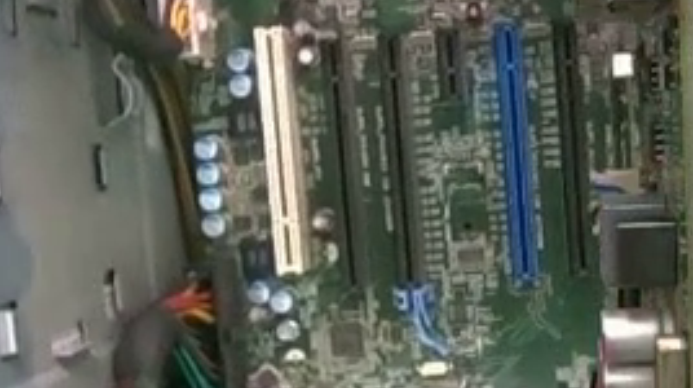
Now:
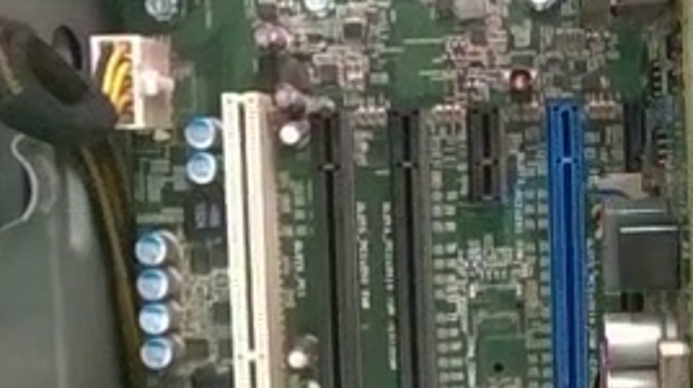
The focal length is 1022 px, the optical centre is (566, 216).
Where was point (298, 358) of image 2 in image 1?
[319, 223]
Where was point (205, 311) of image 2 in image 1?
[247, 194]
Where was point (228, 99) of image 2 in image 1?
[259, 33]
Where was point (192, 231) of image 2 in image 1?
[235, 134]
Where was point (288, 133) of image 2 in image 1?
[304, 56]
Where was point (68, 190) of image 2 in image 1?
[145, 103]
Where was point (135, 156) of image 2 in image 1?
[189, 80]
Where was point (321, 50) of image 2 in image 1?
out of view
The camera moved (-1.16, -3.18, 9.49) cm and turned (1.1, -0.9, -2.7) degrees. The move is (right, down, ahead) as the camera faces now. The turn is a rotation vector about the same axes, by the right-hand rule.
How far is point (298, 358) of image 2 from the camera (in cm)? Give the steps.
In image 1: (319, 223)
Lens distortion: small
Corrected for the turn = (319, 223) rotated by (-1.1, 0.9, 2.7) degrees = (335, 231)
Disparity in y = 231 - 358 = -127 px
Pixels from centre = 231 - 216 = 15 px
Depth = (focal length * move down - pixels from centre * move ahead) / disparity = (1022 * (-3.18) - 15 * 9.49) / (-127) = (-3249.96 - 142.35) / (-127) = -3392.31 / (-127) = 26.7 cm
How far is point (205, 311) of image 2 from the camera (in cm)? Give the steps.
In image 1: (247, 194)
Lens distortion: small
Corrected for the turn = (247, 194) rotated by (-1.1, 0.9, 2.7) degrees = (266, 199)
Disparity in y = 199 - 311 = -112 px
Pixels from centre = 199 - 216 = -17 px
Depth = (focal length * move down - pixels from centre * move ahead) / disparity = (1022 * (-3.18) - (-17) * 9.49) / (-112) = (-3249.96 - (-161.33)) / (-112) = -3088.63 / (-112) = 27.6 cm
